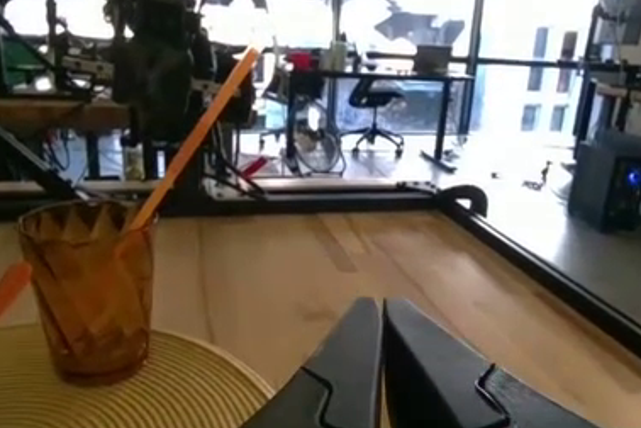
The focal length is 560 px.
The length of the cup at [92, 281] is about 12.7 cm.
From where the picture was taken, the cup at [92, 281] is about 34.3 cm away.
